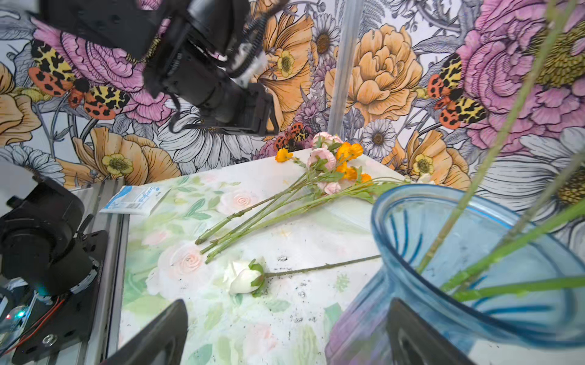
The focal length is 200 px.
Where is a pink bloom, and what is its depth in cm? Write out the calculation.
Position in the image: (321, 154)
Edge pixels: (309, 156), (336, 161)
Size in pixels = √((336 − 309)² + (161 − 156)²) = 27 px
Actual size ≈ 7.3 cm
Depth = focal length × actual size ÷ size in pixels = 200 × 7.3 ÷ 27 = 54.1 cm
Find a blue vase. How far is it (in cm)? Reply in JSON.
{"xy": [417, 206], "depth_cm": 15.3}
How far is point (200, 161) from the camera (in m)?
0.643
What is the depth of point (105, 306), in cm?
29.5
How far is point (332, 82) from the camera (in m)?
0.743
